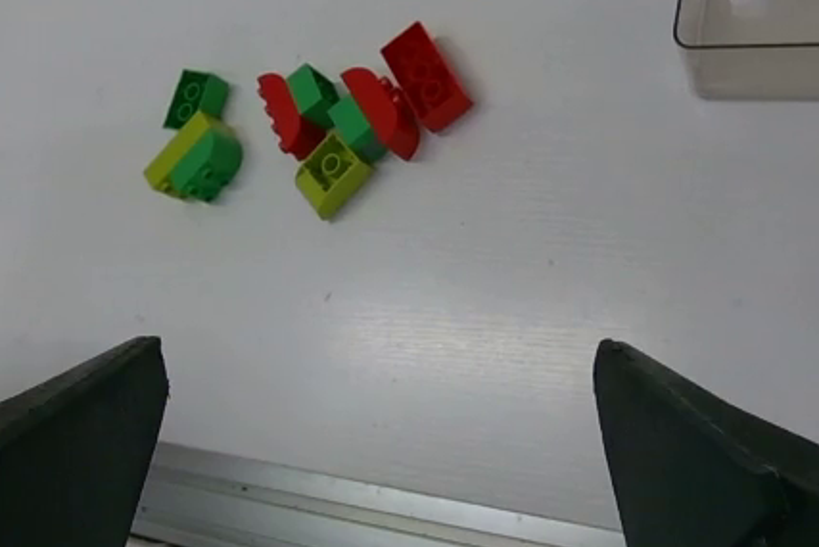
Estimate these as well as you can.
If a tool must reach the green brick at [200, 89] from the side facing the green lego at [332, 171], is that left or right, from the camera's view?
right

Sweeping your eyes across the image from right to left, which do you reach first, the green brick at [200, 89] or the green lego at [332, 171]?
the green lego

